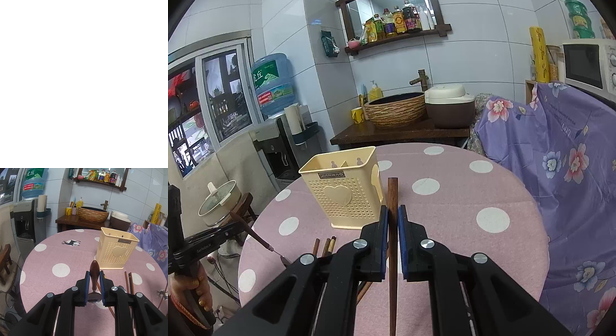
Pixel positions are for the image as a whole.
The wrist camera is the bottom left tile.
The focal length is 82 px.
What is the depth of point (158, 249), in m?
0.78
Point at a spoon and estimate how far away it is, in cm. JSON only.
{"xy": [94, 269], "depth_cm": 11.6}
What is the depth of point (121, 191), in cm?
93.1
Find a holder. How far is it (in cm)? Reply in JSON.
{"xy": [115, 251], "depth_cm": 28.5}
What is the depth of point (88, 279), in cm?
9.7
